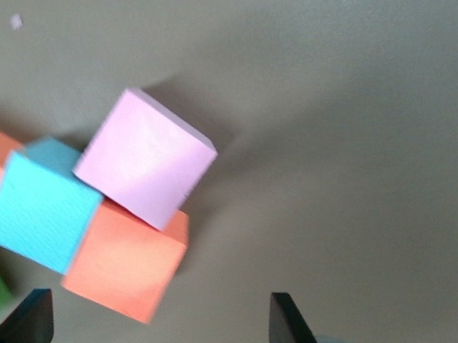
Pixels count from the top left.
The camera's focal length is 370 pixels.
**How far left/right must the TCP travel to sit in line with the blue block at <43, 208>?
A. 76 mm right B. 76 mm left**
B

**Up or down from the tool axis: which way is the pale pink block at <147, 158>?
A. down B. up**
B

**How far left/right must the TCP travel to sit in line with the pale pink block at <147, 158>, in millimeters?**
12 mm left

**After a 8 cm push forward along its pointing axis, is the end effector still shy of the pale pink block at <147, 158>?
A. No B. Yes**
A

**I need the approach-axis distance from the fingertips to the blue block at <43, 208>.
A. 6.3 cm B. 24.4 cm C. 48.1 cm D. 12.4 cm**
A

